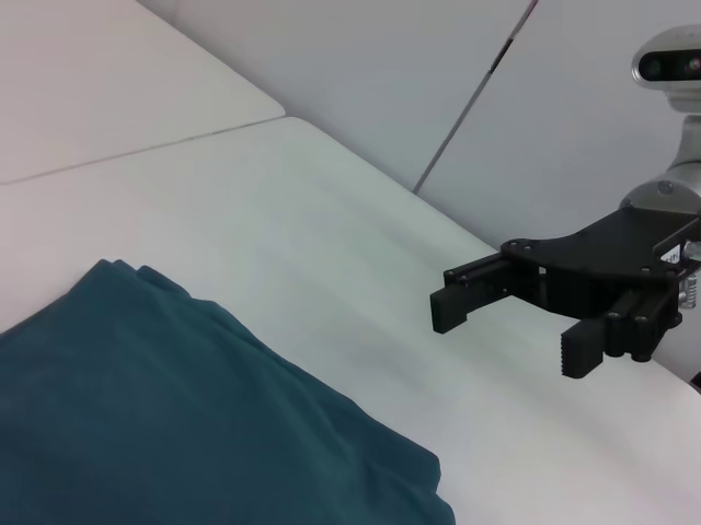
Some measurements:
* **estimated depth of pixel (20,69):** 570 millimeters
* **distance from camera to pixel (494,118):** 730 millimeters
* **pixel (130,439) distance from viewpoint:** 334 millimeters
